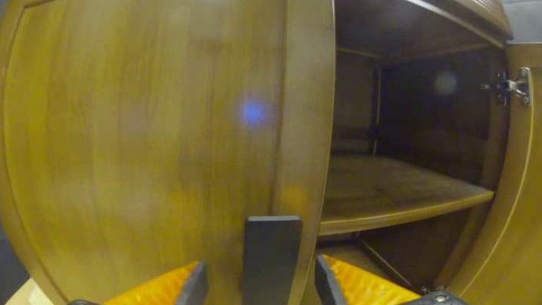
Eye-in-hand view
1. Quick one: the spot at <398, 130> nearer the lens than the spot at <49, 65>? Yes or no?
No.
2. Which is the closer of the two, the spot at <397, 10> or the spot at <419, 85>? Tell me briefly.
The spot at <397, 10>.
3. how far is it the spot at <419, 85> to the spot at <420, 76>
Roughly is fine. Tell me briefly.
2 centimeters or so.
